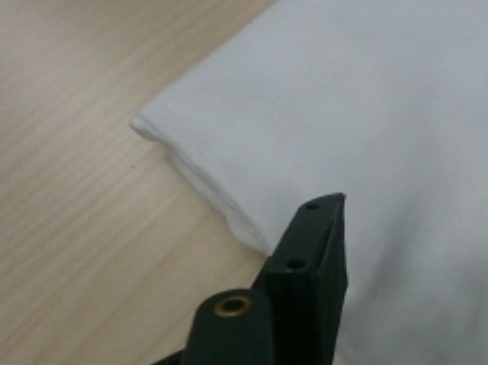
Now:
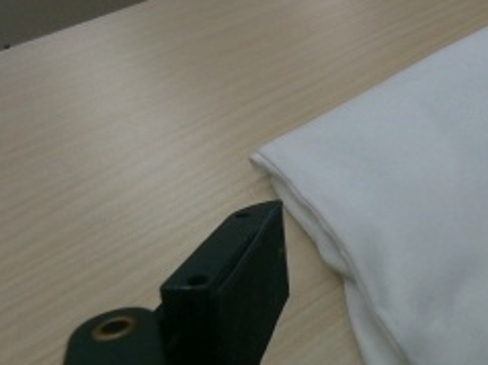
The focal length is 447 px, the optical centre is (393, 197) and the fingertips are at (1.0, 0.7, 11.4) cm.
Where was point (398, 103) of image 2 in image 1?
[304, 21]
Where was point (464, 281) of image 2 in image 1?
[407, 238]
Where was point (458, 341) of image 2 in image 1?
[407, 317]
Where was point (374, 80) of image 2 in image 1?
out of view
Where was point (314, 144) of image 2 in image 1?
[205, 92]
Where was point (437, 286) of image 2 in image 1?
[375, 250]
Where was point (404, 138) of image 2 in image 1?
[315, 66]
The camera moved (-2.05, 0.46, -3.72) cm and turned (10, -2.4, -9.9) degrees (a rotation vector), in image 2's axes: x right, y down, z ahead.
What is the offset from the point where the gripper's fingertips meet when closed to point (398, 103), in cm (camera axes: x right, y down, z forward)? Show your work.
In image 1: (304, 21)
Lens distortion: small
With the camera's turn undone = (304, 21) rotated by (-10, 2.4, 9.9) degrees = (351, 96)
Shift in x = 351 − 398 = -47 px
Pixels from centre = 351 − 393 = -42 px
Depth = (focal length × move right − pixels from centre × move ahead) / shift = (447 × (-2.05) − (-42) × (-3.72)) / (-47) = (-916.35 − 156.24) / (-47) = -1072.59 / (-47) = 22.8 cm
Right of the camera = (x − centre x) × depth / focal length = (398 − 393) × 22.8 / 447 = 0.3 cm
Down from the camera = (y − centre y) × depth / focal length = (103 − 197) × 22.8 / 447 = -4.8 cm
Offset = (right, down, depth) − fingertips = (0.3, -4.8, 22.8) − (1.0, 0.7, 11.4) = (-0.7, -5.5, 11.4) cm
Would the fingertips close on that exact spot? no
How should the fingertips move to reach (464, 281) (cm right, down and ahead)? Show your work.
In image 1: (407, 238)
Lens distortion: small
With the camera's turn undone = (407, 238) rotated by (-10, 2.4, 9.9) degrees = (412, 322)
Shift in x = 412 − 464 = -52 px
Pixels from centre = 412 − 393 = 19 px
Depth = (focal length × move right − pixels from centre × move ahead) / shift = (447 × (-2.05) − 19 × (-3.72)) / (-52) = (-916.35 − (-70.68)) / (-52) = -845.67 / (-52) = 16.3 cm
Right of the camera = (x − centre x) × depth / focal length = (464 − 393) × 16.3 / 447 = 2.6 cm
Down from the camera = (y − centre y) × depth / focal length = (281 − 197) × 16.3 / 447 = 3.1 cm
Offset = (right, down, depth) − fingertips = (2.6, 3.1, 16.3) − (1.0, 0.7, 11.4) = (1.6, 2.4, 4.9) cm
Would the fingertips close on that exact spot? no
